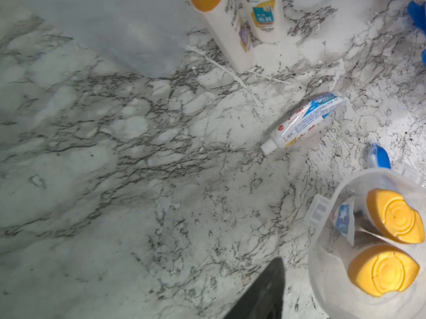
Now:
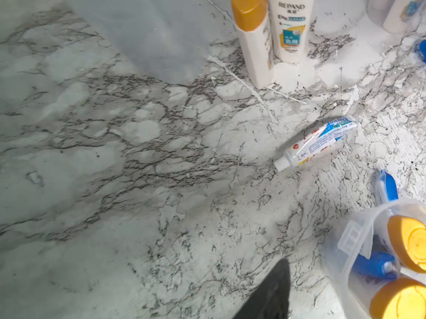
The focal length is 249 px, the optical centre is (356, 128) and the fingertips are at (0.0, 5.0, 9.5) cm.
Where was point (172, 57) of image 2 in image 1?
[150, 51]
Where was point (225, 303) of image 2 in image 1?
[226, 284]
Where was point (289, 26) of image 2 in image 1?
[257, 2]
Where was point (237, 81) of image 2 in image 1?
[218, 68]
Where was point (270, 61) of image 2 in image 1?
[244, 43]
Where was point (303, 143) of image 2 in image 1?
[288, 124]
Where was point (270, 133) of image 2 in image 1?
[255, 117]
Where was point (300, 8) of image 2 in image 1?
out of view
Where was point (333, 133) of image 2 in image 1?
[319, 111]
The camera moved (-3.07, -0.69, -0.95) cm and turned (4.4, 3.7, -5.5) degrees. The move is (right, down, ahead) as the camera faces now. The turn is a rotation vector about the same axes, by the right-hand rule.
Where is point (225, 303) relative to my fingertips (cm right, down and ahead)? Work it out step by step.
In image 1: (226, 284)
Lens distortion: small
Without the rotation = (226, 284) rotated by (-4.4, -3.7, 5.5) degrees = (180, 304)
Disparity in x = 180 - 225 = -45 px
Pixels from centre = 180 - 356 = -176 px
Depth = (focal length × move right - pixels from centre × move ahead) / disparity = (249 × (-3.07) - (-176) × (-0.95)) / (-45) = (-764.43 - 167.2) / (-45) = -931.63 / (-45) = 20.7 cm
Right of the camera ≈ -11.0 cm
Down from the camera ≈ 13.7 cm
Offset = (right, down, depth) - fingertips = (-11.0, 13.7, 20.7) - (0.0, 5.0, 9.5) = (-11.0, 8.7, 11.2) cm
Between the fingers? no
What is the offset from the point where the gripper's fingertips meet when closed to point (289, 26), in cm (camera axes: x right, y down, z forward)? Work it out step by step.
In image 1: (257, 2)
Lens distortion: small
Without the rotation = (257, 2) rotated by (-4.4, -3.7, 5.5) degrees = (254, 13)
Disparity in x = 254 - 289 = -35 px
Pixels from centre = 254 - 356 = -102 px
Depth = (focal length × move right - pixels from centre × move ahead) / disparity = (249 × (-3.07) - (-102) × (-0.95)) / (-35) = (-764.43 - 96.9) / (-35) = -861.33 / (-35) = 24.6 cm
Right of the camera ≈ -6.7 cm
Down from the camera ≈ -9.6 cm
Offset = (right, down, depth) - fingertips = (-6.7, -9.6, 24.6) - (0.0, 5.0, 9.5) = (-6.7, -14.6, 15.1) cm
Between the fingers? no
